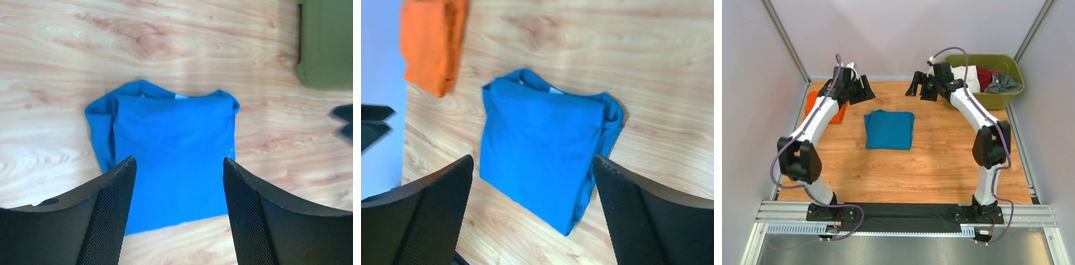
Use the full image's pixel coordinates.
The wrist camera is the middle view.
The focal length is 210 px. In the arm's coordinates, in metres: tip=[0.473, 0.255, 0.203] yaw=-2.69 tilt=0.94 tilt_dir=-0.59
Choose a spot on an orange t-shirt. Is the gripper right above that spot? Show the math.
Orange t-shirt: at (433, 44)
Spot straight below the gripper: (608, 135)
Offset right in the image: about -0.375 m
Offset up in the image: about 0.182 m
Image right, in the arm's axes = (cos(yaw), sin(yaw)) = (cos(-2.69), sin(-2.69)) = (-0.900, -0.436)
Image up, in the arm's axes = (-sin(yaw), cos(yaw)) = (0.436, -0.900)
Move = offset right * image right + offset up * image up = -0.375 * (-0.900, -0.436) + 0.182 * (0.436, -0.900) = (0.417, 0.000) m
Goal = tip + move = (0.473, 0.255) + (0.417, 0.000) = (0.890, 0.255) m
Distance to move = sqrt(0.417^2 + 0.000^2) = 0.417 m
Lined up (within 0.02 m)? 0.417 >= 0.02, so no
